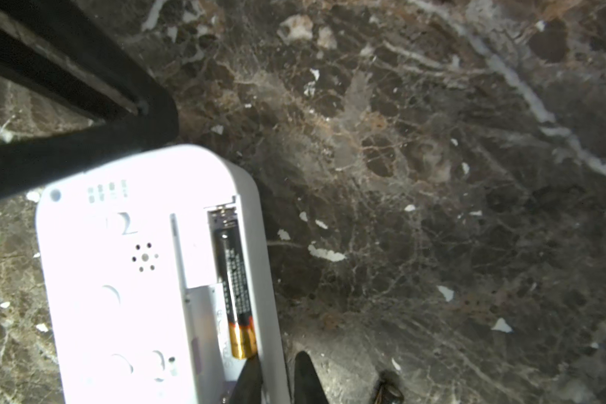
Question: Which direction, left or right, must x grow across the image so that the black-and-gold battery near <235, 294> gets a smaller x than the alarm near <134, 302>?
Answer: left

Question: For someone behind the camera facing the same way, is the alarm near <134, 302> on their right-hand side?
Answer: no

